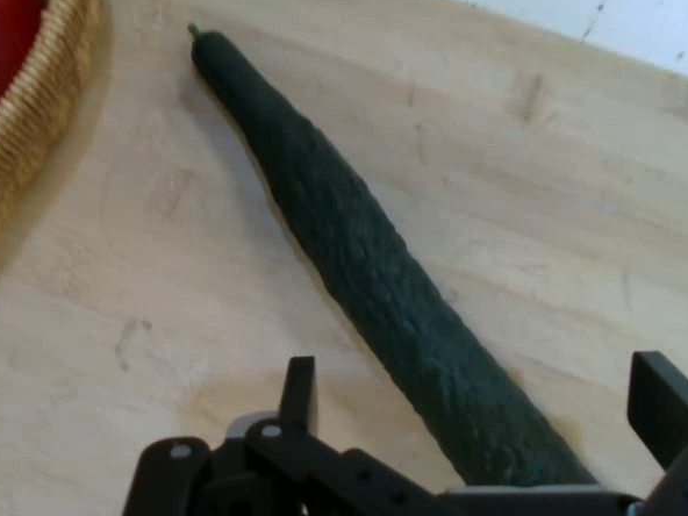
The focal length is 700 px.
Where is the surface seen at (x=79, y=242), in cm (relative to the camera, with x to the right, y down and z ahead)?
(-11.6, -0.7, 31.1)

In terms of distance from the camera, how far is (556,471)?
0.248 m

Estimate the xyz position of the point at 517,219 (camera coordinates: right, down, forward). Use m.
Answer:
(0.075, -0.017, 0.305)

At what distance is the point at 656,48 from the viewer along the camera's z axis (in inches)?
12.82

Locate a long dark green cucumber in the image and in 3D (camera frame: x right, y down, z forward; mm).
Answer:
(367, 267), at (9, 4, 267)

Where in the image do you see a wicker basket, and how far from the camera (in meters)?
(24, 151), 0.266 meters

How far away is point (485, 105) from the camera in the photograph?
0.317 metres

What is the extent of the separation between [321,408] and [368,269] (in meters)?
0.066

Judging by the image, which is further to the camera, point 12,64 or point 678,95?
point 678,95

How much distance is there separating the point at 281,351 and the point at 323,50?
5.51 inches

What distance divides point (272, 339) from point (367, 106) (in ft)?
0.373

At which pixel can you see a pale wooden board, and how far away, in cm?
(525, 221), 30.5 cm

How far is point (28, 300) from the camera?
0.306m

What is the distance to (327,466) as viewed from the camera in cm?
11.4

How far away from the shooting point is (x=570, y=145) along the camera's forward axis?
31.1cm

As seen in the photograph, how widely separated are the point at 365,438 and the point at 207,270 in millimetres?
98

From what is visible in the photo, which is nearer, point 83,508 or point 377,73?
point 83,508

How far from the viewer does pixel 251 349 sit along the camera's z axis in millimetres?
298

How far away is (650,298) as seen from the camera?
29.6cm
